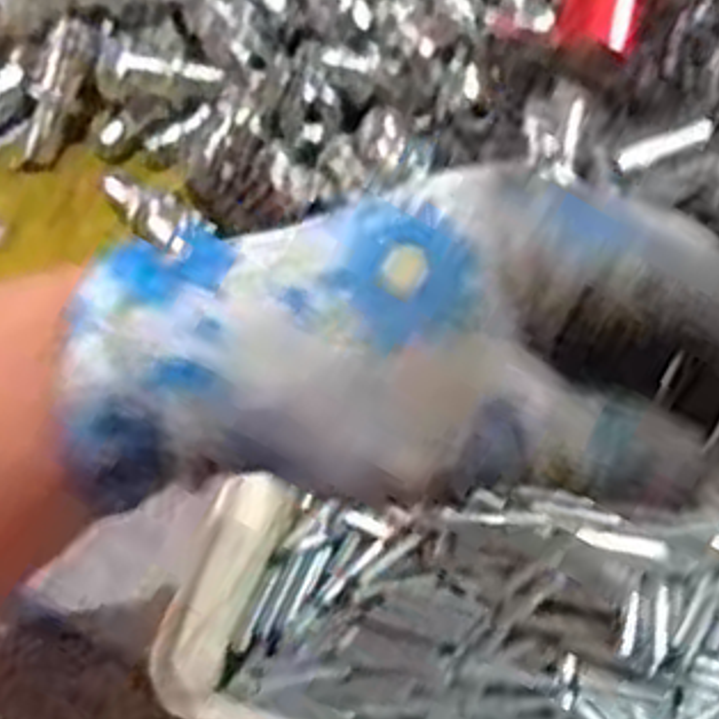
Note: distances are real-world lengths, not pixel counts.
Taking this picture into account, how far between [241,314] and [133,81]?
27.5cm

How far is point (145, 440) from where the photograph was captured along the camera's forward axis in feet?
1.017

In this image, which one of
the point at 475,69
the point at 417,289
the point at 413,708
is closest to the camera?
the point at 417,289

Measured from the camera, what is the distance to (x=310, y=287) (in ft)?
0.991

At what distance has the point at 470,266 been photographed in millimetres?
300

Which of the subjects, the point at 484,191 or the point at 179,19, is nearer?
the point at 484,191

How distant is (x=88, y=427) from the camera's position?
30.7 cm

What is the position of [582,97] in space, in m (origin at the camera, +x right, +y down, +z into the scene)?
(0.080, -0.093, 0.537)

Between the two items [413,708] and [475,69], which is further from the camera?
[475,69]

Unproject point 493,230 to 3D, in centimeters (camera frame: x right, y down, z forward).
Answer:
(2.7, -2.6, 30.3)

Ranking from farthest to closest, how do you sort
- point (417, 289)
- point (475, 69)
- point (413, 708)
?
point (475, 69), point (413, 708), point (417, 289)

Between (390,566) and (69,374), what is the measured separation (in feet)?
0.581

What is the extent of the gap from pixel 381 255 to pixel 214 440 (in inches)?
1.99

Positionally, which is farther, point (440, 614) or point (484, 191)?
point (440, 614)

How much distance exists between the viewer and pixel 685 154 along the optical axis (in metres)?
0.504

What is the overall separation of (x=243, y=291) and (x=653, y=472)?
0.092 meters

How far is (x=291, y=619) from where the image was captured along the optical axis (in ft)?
1.457

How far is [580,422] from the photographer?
1.010 ft

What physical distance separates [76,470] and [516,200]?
0.105 meters

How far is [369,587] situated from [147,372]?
16.9cm

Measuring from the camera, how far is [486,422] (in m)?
0.301

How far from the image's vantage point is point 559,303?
30.5 cm

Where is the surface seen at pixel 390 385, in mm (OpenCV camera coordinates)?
(6, 5, 296)
